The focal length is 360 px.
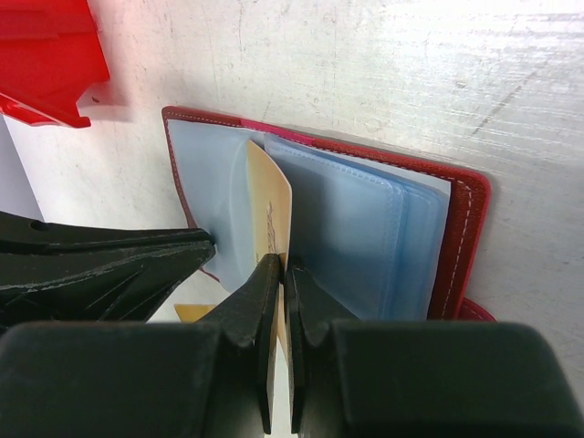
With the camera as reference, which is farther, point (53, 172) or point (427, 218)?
point (53, 172)

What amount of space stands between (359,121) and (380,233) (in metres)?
0.037

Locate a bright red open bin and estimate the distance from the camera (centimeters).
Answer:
[46, 56], 19.8 centimeters

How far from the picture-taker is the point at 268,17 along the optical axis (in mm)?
124

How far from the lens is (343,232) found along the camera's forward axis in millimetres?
134

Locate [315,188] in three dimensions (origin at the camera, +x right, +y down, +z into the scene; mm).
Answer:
(10, -11, 137)

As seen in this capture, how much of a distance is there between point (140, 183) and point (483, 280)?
0.229 m

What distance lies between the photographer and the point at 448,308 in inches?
4.54

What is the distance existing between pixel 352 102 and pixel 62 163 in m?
0.388

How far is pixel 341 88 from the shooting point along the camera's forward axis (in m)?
0.115

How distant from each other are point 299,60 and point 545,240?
91 millimetres

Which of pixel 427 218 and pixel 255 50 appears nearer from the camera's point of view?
pixel 427 218

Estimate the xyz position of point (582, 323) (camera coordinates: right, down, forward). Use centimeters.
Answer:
(7.5, 2.7, 9.1)

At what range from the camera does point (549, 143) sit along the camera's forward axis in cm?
8.2

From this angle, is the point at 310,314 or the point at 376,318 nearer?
the point at 310,314

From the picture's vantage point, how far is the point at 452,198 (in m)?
0.101

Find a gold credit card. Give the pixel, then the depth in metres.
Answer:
[271,214], 0.153 metres

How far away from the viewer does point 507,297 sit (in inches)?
4.01

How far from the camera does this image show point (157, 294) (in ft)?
0.644
